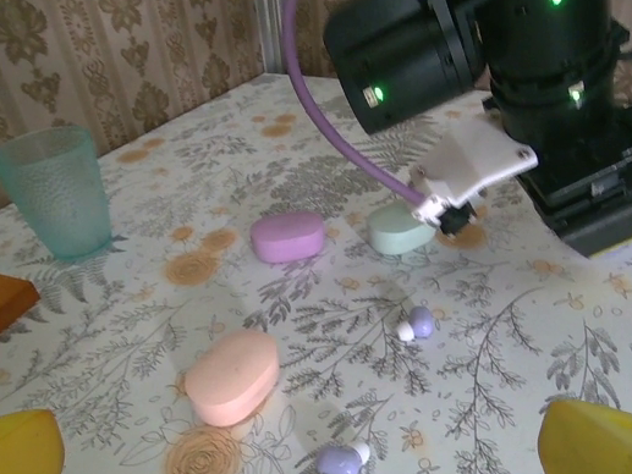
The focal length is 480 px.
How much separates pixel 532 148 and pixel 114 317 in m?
0.299

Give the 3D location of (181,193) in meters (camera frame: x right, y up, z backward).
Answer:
(-0.140, 0.045, -0.491)

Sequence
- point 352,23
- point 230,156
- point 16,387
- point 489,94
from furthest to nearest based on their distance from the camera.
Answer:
1. point 489,94
2. point 230,156
3. point 16,387
4. point 352,23

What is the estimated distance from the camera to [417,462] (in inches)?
9.24

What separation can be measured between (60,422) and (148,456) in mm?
65

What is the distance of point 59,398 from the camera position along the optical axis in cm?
28.1

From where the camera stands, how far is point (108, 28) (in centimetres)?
58.2

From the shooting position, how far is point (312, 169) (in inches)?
20.15

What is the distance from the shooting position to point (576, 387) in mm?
264

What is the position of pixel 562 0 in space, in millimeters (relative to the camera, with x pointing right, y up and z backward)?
(106, 101, -213)

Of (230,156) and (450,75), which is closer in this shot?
(450,75)

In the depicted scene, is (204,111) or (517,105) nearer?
(517,105)

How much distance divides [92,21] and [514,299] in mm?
553

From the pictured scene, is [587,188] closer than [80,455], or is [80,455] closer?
[80,455]

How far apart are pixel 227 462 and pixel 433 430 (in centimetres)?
10.9

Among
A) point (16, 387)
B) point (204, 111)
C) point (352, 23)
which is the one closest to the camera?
point (352, 23)

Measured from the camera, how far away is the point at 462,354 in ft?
0.950

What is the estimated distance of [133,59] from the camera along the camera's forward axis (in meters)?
0.623

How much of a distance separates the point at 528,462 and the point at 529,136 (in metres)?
0.172

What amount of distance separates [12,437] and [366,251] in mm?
323

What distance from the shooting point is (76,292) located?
0.367 m

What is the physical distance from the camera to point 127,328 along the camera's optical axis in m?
0.329

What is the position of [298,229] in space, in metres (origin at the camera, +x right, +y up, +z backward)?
(-0.014, 0.006, -0.371)
